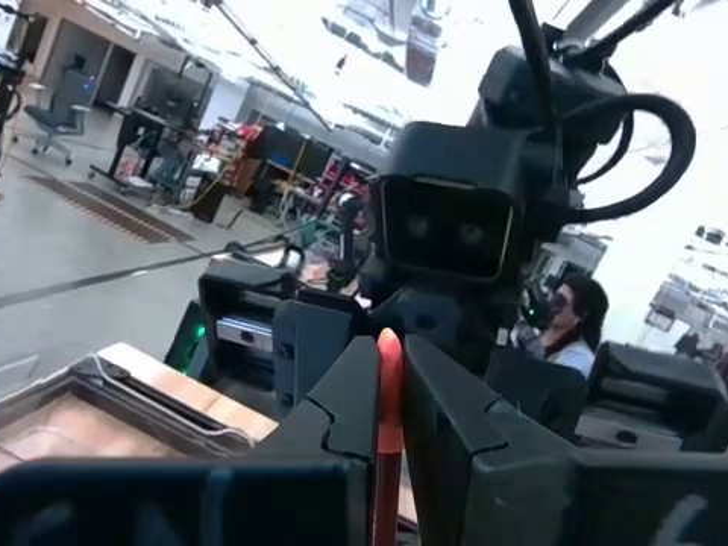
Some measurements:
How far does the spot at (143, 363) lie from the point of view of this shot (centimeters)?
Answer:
76.6
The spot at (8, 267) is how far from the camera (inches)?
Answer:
112.2
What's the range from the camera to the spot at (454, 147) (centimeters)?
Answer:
17.8
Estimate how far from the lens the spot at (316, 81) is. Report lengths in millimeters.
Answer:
5259
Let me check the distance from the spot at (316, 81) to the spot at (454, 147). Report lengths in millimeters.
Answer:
5491
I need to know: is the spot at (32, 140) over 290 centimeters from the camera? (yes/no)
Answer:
yes
